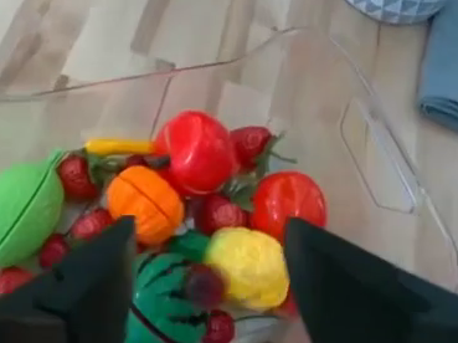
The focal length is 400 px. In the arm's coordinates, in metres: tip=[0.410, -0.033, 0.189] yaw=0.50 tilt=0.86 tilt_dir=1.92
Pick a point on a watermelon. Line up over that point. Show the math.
Watermelon: pixel (161, 307)
Where the gripper would land: (158, 304)
Error right in the image: about 0.003 m
Error up in the image: about -0.001 m
Image right, in the arm's axes = (cos(yaw), sin(yaw)) = (cos(0.50), sin(0.50)) = (0.878, 0.479)
Image up, in the arm's axes = (-sin(yaw), cos(yaw)) = (-0.479, 0.878)
Move = error right * image right + error up * image up = 0.003 * (0.878, 0.479) + (-0.001) * (-0.479, 0.878) = (0.003, 0.001) m
Goal = tip + move = (0.410, -0.033) + (0.003, 0.001) = (0.413, -0.032) m
Distance to move = sqrt(0.003^2 + 0.001^2) = 0.003 m
Already lined up (within 0.02 m)? 0.003 < 0.02, so yes
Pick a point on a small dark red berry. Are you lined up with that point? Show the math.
Small dark red berry: pixel (206, 286)
Where the gripper would land: (158, 304)
Error right in the image: about 0.028 m
Error up in the image: about 0.012 m
Image right, in the arm's axes = (cos(yaw), sin(yaw)) = (cos(0.50), sin(0.50)) = (0.878, 0.479)
Image up, in the arm's axes = (-sin(yaw), cos(yaw)) = (-0.479, 0.878)
Move = error right * image right + error up * image up = 0.028 * (0.878, 0.479) + 0.012 * (-0.479, 0.878) = (0.019, 0.024) m
Goal = tip + move = (0.410, -0.033) + (0.019, 0.024) = (0.429, -0.009) m
Distance to move = sqrt(0.019^2 + 0.024^2) = 0.031 m
Lined up (within 0.02 m)? 0.031 >= 0.02, so no
